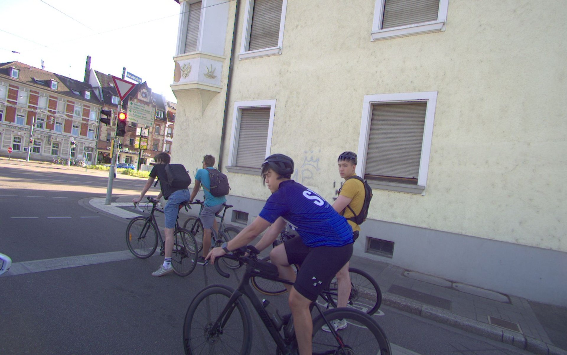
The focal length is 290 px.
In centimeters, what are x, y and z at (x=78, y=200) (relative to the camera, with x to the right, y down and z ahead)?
(-752, 52, 1061)

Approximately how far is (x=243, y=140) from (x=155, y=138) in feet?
205

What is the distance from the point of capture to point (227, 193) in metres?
5.02

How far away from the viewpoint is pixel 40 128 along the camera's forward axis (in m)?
48.7

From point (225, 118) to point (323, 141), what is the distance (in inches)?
131

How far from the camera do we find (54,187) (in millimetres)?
13412

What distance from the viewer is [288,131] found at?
25.8 feet

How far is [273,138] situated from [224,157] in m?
1.83

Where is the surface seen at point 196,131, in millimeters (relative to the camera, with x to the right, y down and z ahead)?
(-2971, -1742, 9781)

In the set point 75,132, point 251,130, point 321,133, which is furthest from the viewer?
point 75,132

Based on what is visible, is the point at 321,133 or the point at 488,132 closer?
the point at 488,132

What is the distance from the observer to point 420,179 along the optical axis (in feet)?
20.1

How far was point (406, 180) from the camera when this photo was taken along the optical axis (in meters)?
6.44

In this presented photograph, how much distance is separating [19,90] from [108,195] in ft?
155

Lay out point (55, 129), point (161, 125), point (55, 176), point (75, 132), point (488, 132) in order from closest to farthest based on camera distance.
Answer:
point (488, 132), point (55, 176), point (55, 129), point (75, 132), point (161, 125)

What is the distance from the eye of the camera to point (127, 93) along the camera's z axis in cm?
1022

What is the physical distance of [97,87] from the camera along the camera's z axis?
55.7 meters

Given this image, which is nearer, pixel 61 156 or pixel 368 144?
pixel 368 144

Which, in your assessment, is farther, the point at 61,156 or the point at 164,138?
the point at 164,138

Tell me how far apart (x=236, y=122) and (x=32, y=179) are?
13449 mm

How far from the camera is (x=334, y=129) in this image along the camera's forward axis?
283 inches

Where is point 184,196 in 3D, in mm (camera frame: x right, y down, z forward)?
(-1500, 166, 4369)

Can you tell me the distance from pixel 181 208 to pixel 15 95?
5745 cm
